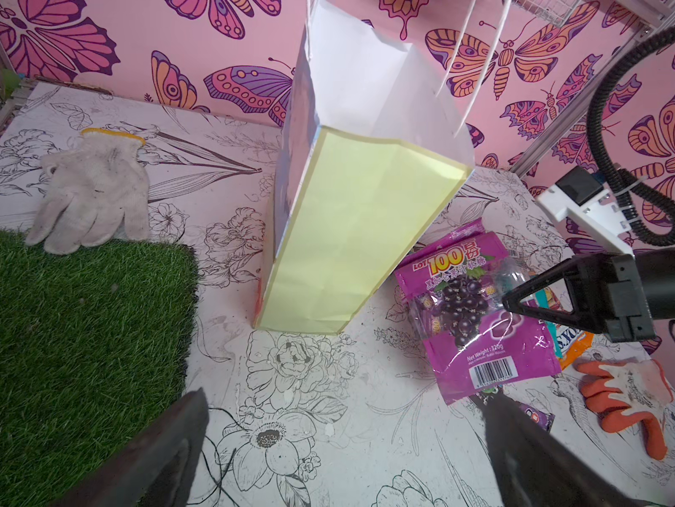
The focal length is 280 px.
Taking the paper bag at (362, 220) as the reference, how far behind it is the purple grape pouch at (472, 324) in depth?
11.0 cm.

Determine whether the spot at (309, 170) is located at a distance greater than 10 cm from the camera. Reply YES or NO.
YES.

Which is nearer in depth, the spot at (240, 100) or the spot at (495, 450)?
The spot at (495, 450).

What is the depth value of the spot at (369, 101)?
32.9 cm.

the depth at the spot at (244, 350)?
33.8 cm.

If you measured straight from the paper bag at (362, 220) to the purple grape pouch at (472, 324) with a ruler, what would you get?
19.9 cm.

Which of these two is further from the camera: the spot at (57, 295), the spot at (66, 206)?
The spot at (66, 206).

